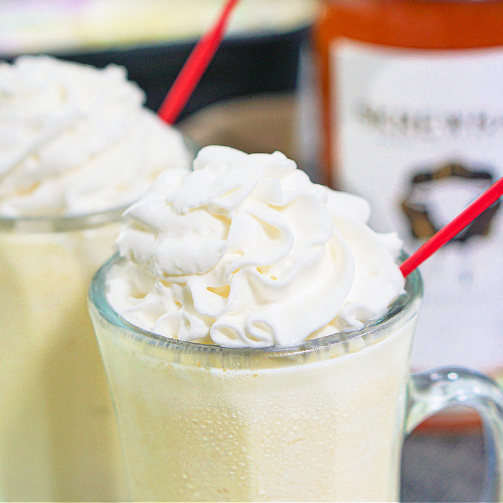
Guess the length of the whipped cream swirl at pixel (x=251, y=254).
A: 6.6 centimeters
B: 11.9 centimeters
A: 6.6 centimeters
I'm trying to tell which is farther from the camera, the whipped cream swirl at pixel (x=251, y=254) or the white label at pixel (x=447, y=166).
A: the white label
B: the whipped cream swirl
A: the white label
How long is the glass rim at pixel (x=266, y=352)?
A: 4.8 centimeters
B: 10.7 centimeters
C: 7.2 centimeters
C: 7.2 centimeters
